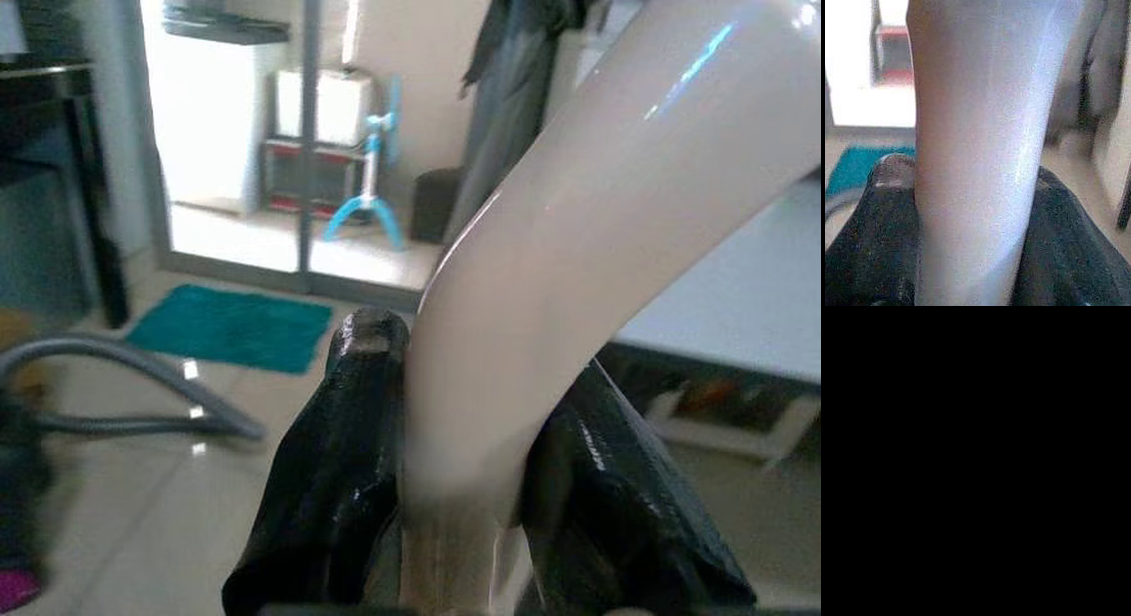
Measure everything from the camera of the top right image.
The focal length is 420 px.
Compute the depth of the white broom handle seen at <990, 98> in camera coordinates. Answer in mm. Use a full sentence. The white broom handle seen at <990, 98> has a depth from the camera of 59 millimetres.
Range to the spot at <1074, 13> (mm)? Use a full sentence. The z-distance from the camera to the spot at <1074, 13> is 62 millimetres.
Which has the lower depth value, the spot at <1107, 248> or the spot at <833, 205>? Use a full sentence. Looking at the spot at <1107, 248> and the spot at <833, 205>, the camera sits closer to the spot at <1107, 248>.
How far into the scene is the spot at <935, 178>, counting from the camera (mm)? Use a full sentence. The camera sees the spot at <935, 178> at a depth of 66 millimetres.
Find the depth of the spot at <973, 294>. Answer in mm. Use a full sentence. From the lens, the spot at <973, 294> is about 75 millimetres away.
